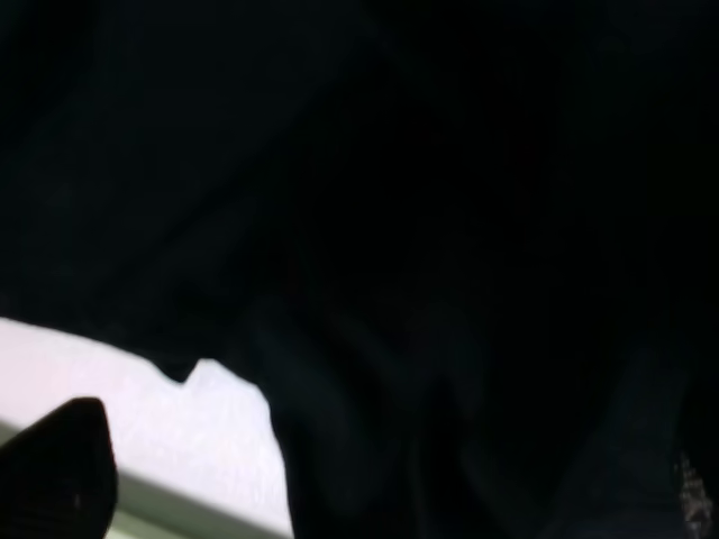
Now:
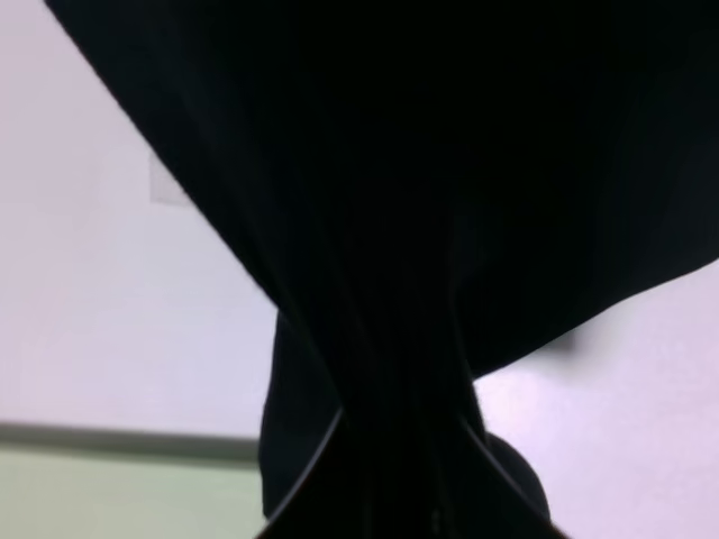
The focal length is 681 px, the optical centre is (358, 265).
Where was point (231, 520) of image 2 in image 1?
out of view
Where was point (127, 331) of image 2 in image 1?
[106, 372]
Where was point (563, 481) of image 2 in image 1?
out of view
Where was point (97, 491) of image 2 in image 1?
out of view
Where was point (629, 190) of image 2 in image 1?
out of view
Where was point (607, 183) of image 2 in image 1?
out of view
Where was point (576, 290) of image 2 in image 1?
out of view
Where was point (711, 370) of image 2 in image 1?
out of view
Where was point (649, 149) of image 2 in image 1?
out of view
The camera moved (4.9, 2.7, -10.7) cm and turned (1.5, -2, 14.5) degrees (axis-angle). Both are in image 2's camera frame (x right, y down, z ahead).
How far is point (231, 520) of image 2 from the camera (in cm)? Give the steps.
Match in image 1: out of view, so can't triangulate
Estimated depth ≈ 34.8 cm
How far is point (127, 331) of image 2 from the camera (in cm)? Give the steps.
Match in image 1: (106, 372)
Lens distortion: small
Corrected for the turn = (106, 372) rotated by (-1.5, 2, -14.5) degrees = (168, 445)
Shift in y = 445 - 331 = 114 px
Pixels from centre = 445 - 265 = 180 px
Depth = (focal length × move down - pixels from centre × move ahead) / shift = (681 × 2.7 - 180 × (-10.7)) / 114 = (1838.7 - (-1926)) / 114 = 3764.7 / 114 = 33.0 cm
